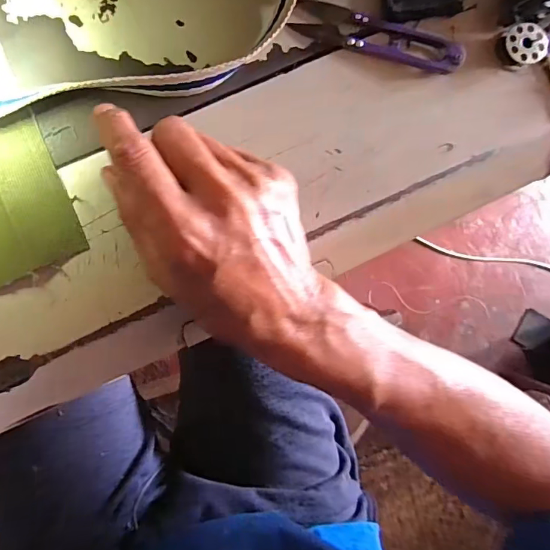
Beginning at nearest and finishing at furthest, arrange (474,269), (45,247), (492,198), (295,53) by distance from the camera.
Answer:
1. (45,247)
2. (295,53)
3. (492,198)
4. (474,269)

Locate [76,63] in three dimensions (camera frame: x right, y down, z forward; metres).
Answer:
(-0.113, -0.120, 0.228)

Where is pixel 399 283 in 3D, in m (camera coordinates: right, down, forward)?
(0.278, 0.009, 1.106)

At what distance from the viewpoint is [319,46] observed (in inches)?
10.17

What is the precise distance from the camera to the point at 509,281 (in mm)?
1180

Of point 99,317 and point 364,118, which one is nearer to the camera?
point 99,317

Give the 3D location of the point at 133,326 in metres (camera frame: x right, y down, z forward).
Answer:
(-0.087, 0.031, 0.268)

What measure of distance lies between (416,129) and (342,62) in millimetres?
60

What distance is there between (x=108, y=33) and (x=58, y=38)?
29 mm

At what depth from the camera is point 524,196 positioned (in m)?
1.17

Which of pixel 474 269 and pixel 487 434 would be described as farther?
pixel 474 269

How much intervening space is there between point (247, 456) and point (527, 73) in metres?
0.38

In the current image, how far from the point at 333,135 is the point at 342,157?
0.01 metres

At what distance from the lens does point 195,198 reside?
18.6cm

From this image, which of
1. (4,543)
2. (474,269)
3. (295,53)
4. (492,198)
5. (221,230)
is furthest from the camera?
(474,269)

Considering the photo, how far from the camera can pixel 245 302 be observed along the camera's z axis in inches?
8.09

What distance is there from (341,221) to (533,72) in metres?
0.15

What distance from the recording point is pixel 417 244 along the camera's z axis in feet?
3.69

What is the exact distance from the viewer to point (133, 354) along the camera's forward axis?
26.8cm

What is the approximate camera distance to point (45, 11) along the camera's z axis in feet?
0.73

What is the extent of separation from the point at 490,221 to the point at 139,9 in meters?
1.09

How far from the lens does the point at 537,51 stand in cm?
27.8

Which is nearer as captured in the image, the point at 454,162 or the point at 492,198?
the point at 454,162
